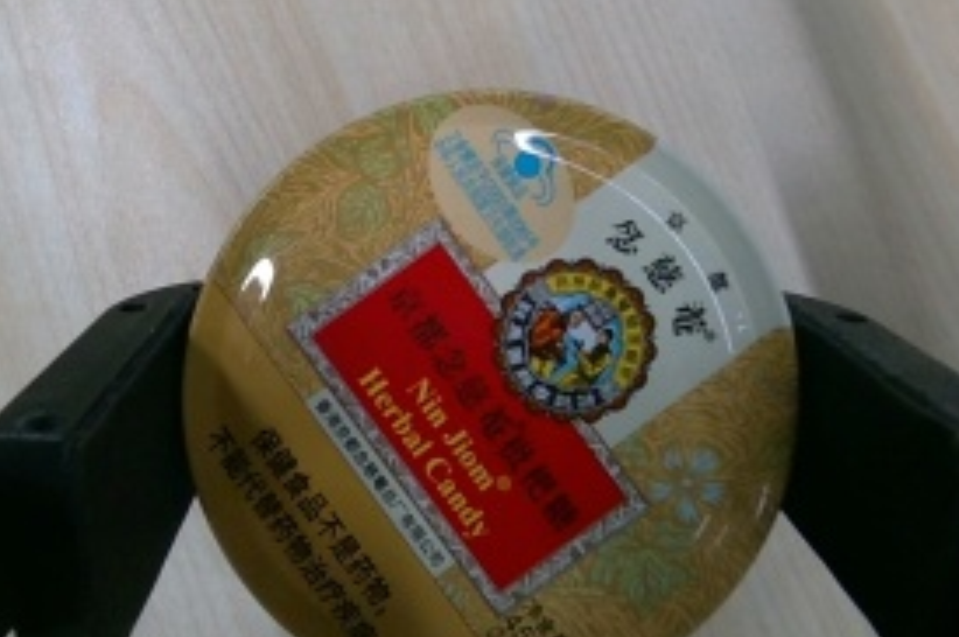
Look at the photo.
> Down or up in the picture: which way must the round candy tin @ (491, 351) go to end up at the red label?
Down.
> Fingers open to 2.6 centimeters. Is the red label narrow enough for them? True or false?
True.
